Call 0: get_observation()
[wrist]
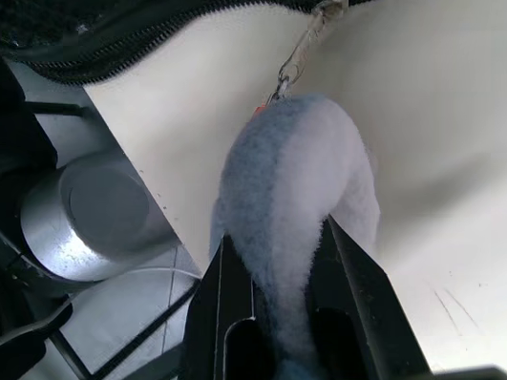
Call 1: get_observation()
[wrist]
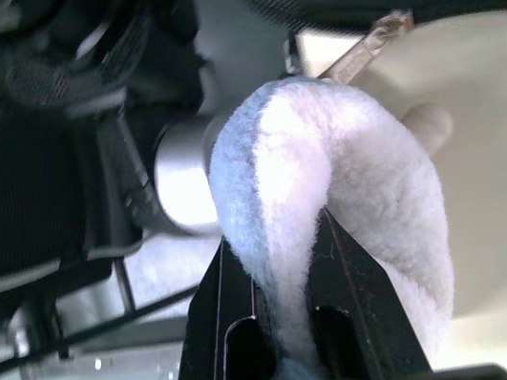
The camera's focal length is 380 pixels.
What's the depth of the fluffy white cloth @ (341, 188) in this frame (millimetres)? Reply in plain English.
The fluffy white cloth @ (341, 188) sits about 87 mm away.
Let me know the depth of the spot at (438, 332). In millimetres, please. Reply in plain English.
99 mm from the camera.
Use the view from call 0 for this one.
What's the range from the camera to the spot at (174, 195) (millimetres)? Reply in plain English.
The camera is 150 mm from the spot at (174, 195).
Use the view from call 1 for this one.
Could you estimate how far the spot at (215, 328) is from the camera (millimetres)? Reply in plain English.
It's roughly 60 mm from the lens.
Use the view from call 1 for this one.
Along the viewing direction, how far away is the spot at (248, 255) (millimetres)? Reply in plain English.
The camera is 66 mm from the spot at (248, 255).
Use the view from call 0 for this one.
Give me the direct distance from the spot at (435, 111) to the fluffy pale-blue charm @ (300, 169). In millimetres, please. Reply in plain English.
About 93 mm.
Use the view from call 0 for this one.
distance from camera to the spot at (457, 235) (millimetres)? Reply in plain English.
I'd estimate 143 mm.
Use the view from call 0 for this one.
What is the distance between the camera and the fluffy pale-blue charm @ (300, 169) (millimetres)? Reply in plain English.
The depth is 71 mm.
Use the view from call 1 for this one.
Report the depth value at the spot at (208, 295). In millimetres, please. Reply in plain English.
Around 65 mm.
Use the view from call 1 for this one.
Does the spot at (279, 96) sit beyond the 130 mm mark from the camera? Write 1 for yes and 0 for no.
0
